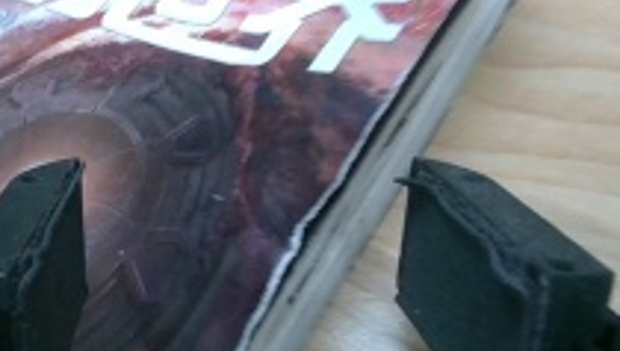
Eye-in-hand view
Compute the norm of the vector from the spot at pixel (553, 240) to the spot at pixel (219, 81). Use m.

Approx. 0.083 metres.

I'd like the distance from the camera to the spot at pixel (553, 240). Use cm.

Approx. 7.8 centimetres.

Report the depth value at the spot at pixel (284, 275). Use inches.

Approx. 4.3 inches.

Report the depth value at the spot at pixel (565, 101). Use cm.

Approx. 14.2 centimetres.

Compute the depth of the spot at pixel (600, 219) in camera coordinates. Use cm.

Approx. 12.8 centimetres.

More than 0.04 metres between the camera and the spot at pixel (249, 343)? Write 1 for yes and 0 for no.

1

